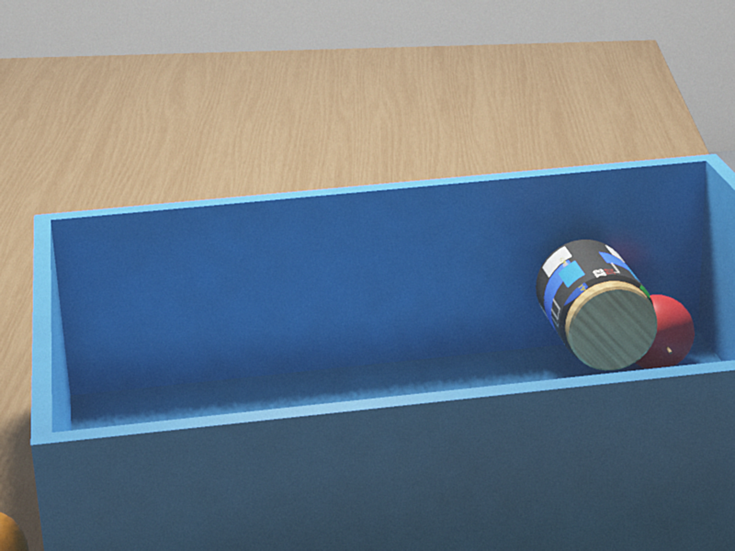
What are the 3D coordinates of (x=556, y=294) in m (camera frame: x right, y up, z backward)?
(0.159, -0.016, -1.515)

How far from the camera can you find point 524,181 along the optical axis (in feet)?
5.131

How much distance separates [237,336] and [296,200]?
136 mm

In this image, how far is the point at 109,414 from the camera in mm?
1541

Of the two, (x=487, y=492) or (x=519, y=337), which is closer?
(x=487, y=492)

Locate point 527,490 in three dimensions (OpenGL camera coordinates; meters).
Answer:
(0.110, -0.148, -1.233)

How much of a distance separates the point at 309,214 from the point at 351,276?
71 millimetres

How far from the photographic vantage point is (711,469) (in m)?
1.250

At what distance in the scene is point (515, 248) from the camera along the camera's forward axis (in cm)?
158.9

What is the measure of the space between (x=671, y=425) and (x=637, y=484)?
1.94 inches

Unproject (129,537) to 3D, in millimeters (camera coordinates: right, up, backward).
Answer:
(-159, -175, -1196)

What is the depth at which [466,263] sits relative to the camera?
5.206 ft

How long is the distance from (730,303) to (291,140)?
755 millimetres

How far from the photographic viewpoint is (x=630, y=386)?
3.978 ft

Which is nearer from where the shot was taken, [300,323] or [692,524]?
[692,524]

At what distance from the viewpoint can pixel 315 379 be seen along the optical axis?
1588 mm

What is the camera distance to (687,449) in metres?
1.240

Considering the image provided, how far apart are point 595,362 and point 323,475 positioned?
0.369 metres

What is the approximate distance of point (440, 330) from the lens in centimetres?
160.9

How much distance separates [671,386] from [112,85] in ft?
4.353

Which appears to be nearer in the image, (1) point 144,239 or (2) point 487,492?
(2) point 487,492
